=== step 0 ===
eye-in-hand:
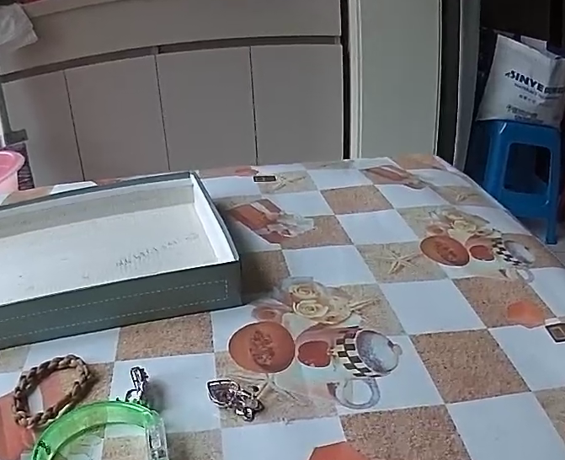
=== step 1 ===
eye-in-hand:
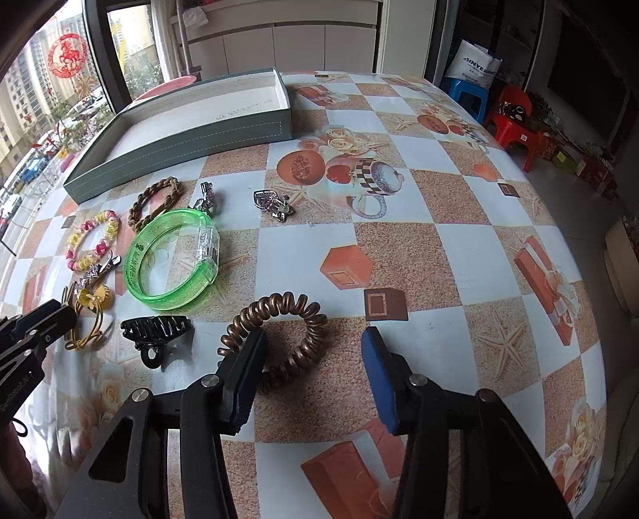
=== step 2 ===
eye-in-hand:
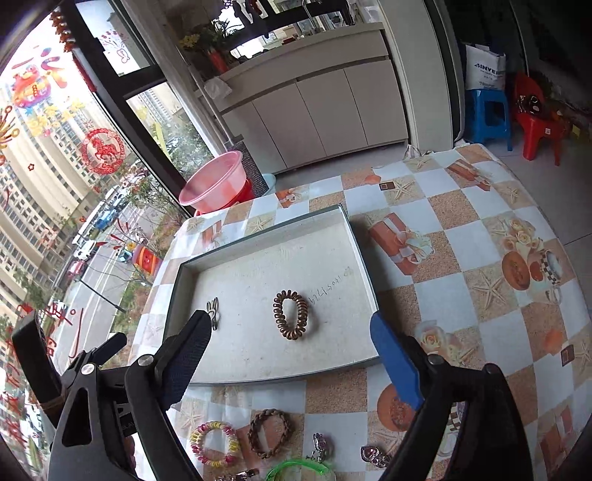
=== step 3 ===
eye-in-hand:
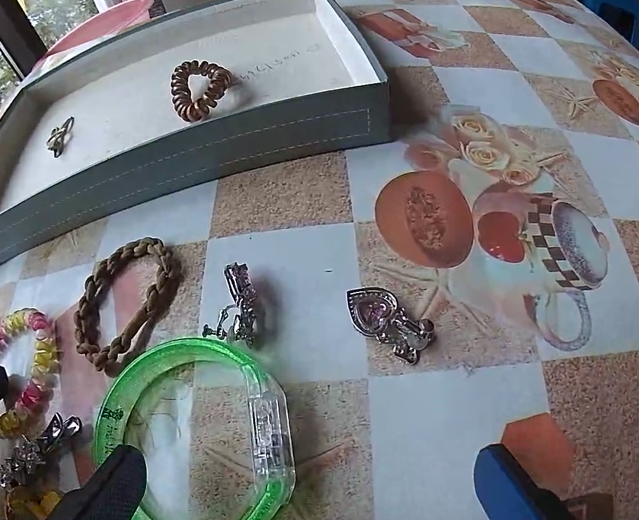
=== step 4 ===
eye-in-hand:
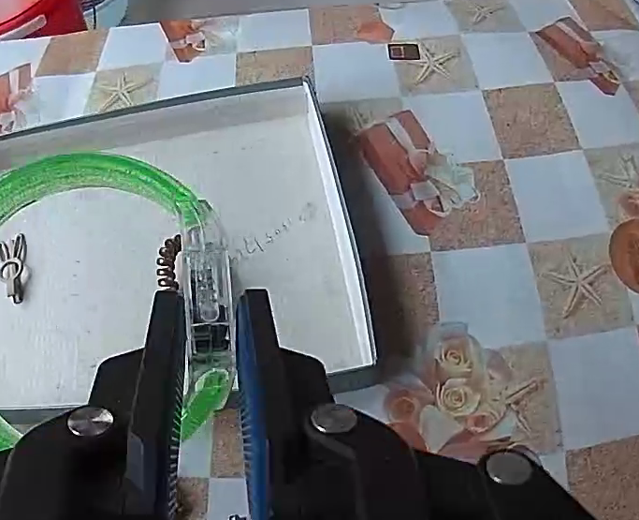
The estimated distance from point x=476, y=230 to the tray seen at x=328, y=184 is 0.10 metres.
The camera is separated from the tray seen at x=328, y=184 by 0.37 metres.
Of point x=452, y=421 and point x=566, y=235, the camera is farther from point x=566, y=235.
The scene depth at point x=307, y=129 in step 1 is 0.23 metres.
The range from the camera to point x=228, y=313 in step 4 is 0.12 metres.
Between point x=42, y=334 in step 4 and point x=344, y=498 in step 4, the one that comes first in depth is point x=344, y=498 in step 4.
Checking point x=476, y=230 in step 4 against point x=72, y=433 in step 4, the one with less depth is point x=72, y=433 in step 4.
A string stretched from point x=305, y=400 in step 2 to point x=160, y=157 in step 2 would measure 1.23 metres.
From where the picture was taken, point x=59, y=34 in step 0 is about 1.44 metres away.
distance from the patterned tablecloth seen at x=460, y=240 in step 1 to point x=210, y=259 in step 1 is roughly 0.17 metres
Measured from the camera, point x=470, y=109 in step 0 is 1.60 metres away.
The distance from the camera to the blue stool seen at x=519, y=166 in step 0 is 1.74 metres.
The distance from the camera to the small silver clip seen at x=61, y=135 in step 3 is 0.25 metres.
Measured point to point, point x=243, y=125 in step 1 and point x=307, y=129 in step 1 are 0.07 metres apart.
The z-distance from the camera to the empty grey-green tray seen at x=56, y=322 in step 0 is 0.32 metres.
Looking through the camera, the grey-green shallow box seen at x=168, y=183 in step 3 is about 0.18 metres away.
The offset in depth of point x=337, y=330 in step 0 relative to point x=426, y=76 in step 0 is -1.20 metres.
